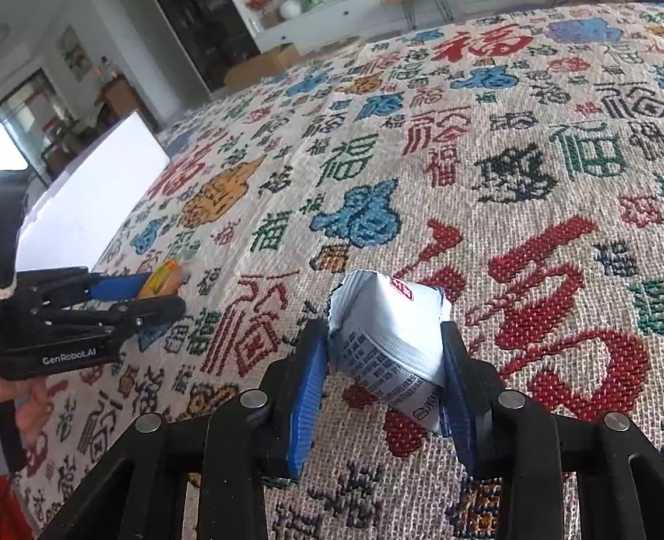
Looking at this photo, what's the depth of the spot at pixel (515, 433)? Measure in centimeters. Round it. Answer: 6
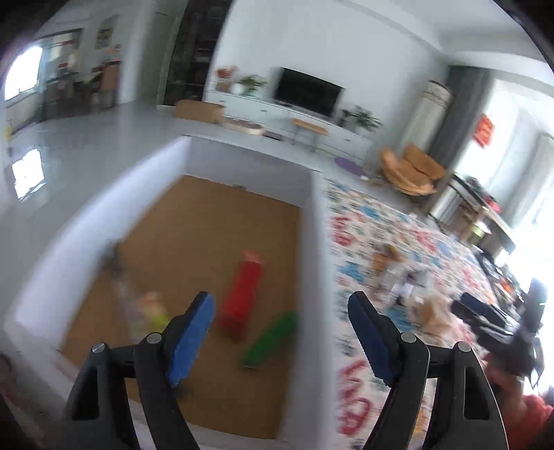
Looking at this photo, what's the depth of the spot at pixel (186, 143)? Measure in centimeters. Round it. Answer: 40
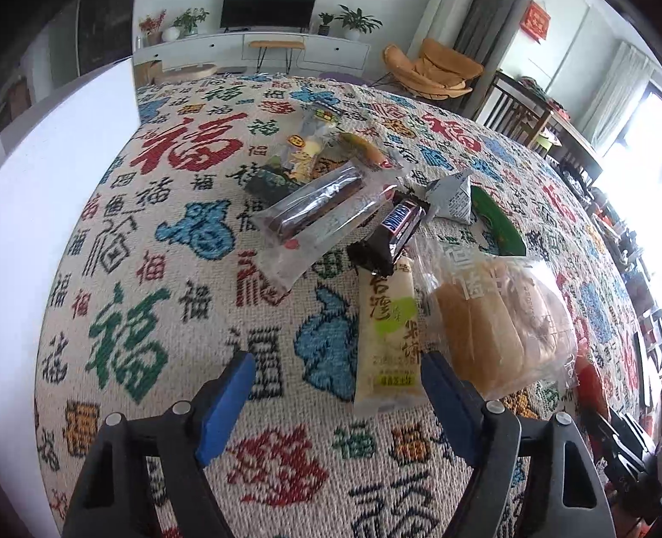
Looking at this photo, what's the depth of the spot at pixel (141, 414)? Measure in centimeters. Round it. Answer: 9
